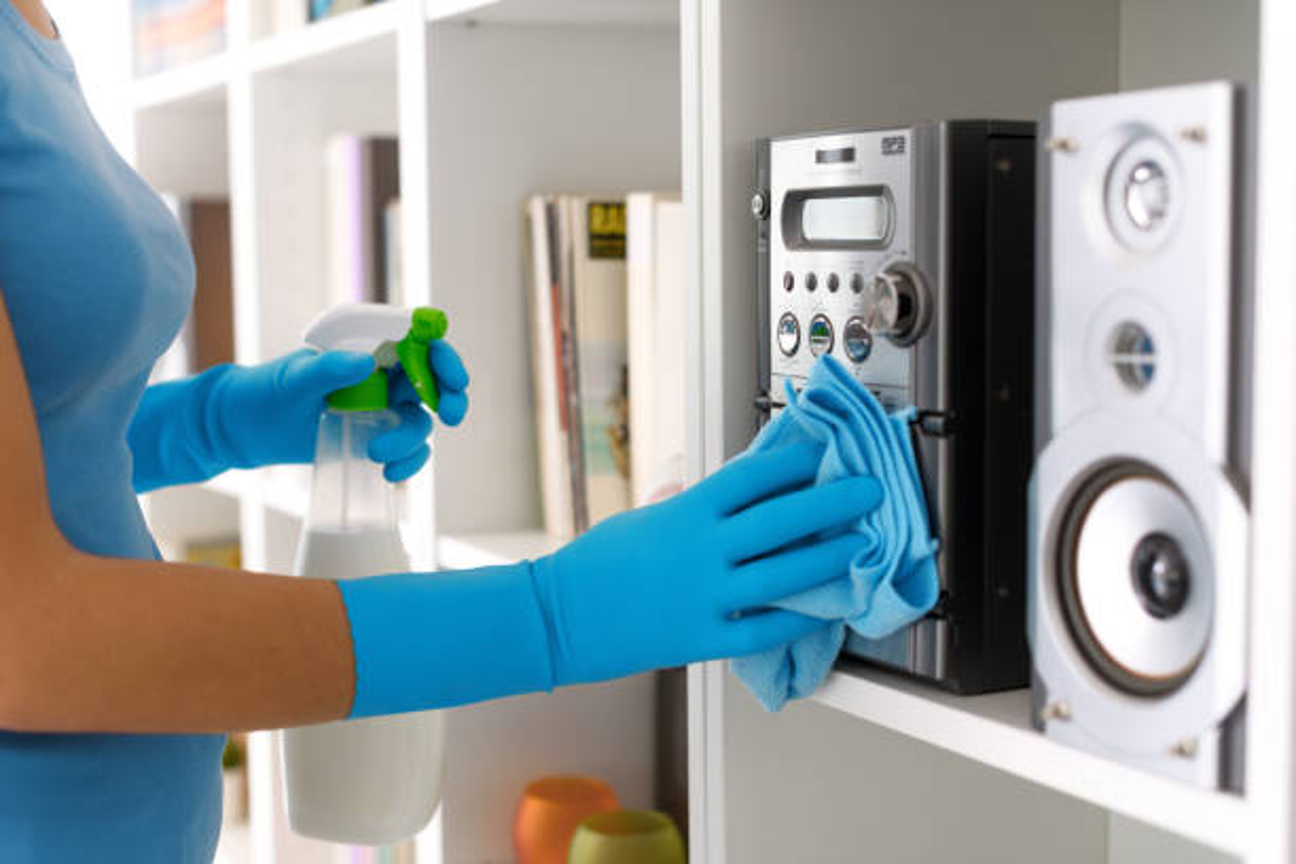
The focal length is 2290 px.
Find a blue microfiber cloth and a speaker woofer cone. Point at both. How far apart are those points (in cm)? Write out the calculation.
Blue microfiber cloth: pixel (888, 532), depth ≈ 107.0 cm
Speaker woofer cone: pixel (1136, 579), depth ≈ 98.0 cm
Offset in the image plane ≈ 9.8 cm
Depth offset = 107.0 - 98.0 = 9.0 cm
Distance = √(offset in the image plane² + depth offset²) = √(9.8² + 9.0²) = 13.3 cm
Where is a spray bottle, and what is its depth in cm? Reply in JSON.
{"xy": [365, 545], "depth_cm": 139.3}
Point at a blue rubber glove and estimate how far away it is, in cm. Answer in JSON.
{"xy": [615, 594], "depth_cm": 111.4}
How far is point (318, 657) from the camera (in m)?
1.10
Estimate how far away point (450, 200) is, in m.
1.57
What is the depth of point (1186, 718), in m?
0.95
